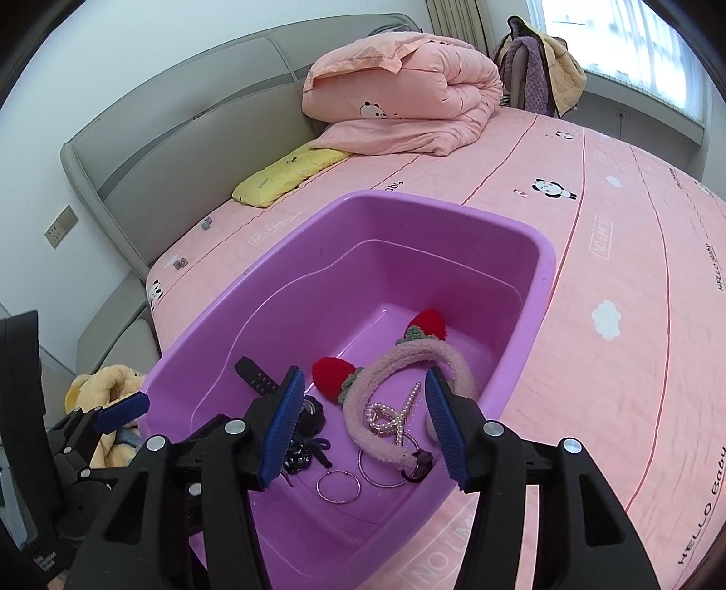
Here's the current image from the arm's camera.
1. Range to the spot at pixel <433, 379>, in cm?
Its depth is about 11.2 cm.
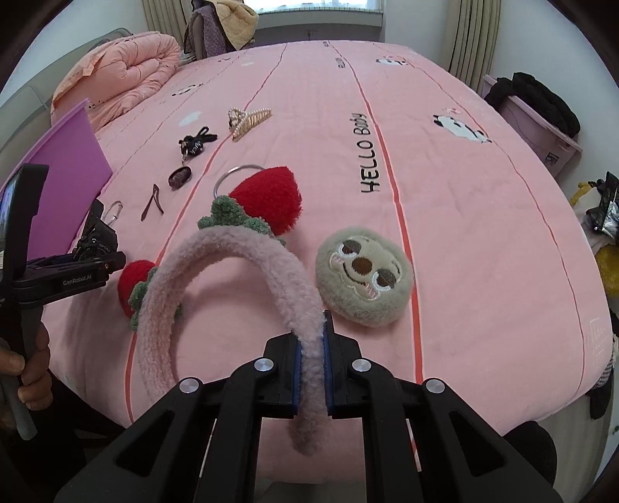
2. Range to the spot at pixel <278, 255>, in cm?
Its depth is about 12.0 cm.
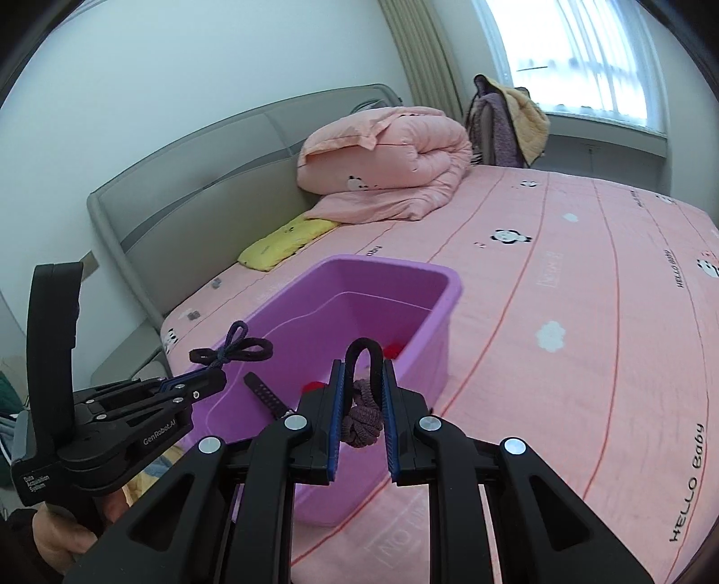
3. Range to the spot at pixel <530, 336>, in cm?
Its depth is about 43.4 cm.
